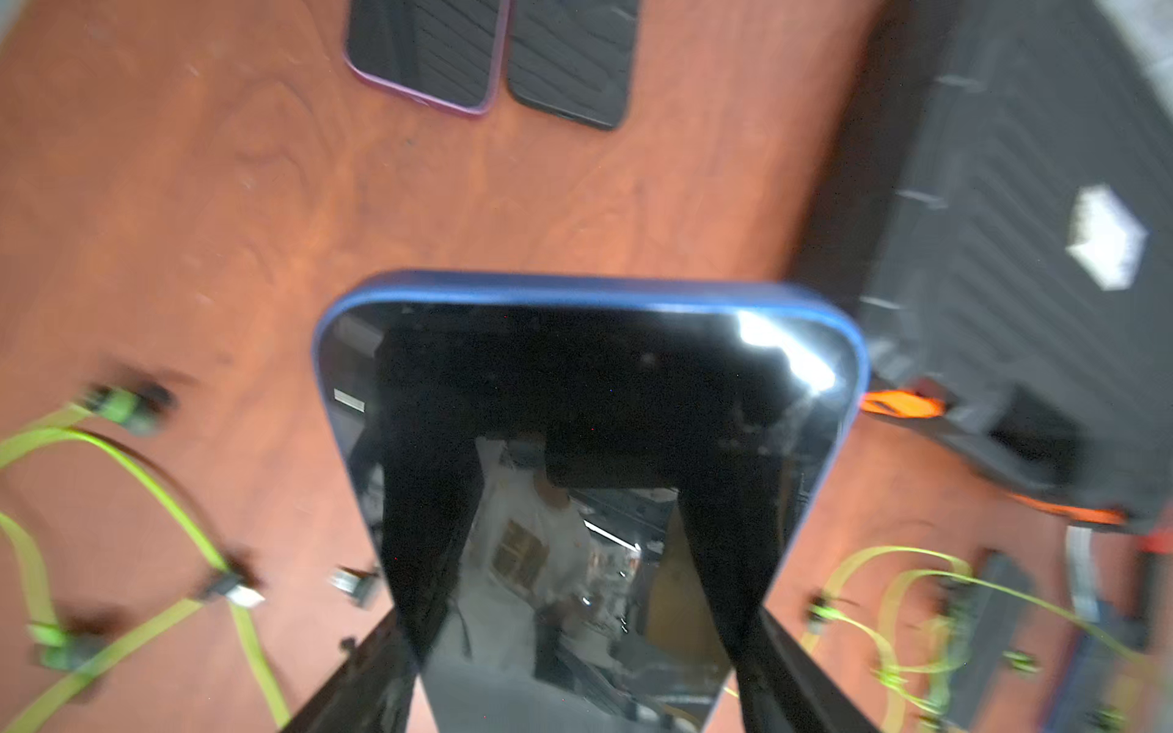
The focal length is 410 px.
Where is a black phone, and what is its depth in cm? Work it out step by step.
Position in the image: (572, 39)
Endpoints: (509, 55), (632, 65)
Size in pixels = √((632 − 509)² + (65 − 55)²) = 123 px
Real size ≈ 7.2 cm
Distance = focal length × real size / size in pixels = 410 × 7.2 / 123 = 24.0 cm
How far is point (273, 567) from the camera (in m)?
0.206
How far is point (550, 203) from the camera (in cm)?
23.8
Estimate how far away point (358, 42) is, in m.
0.200
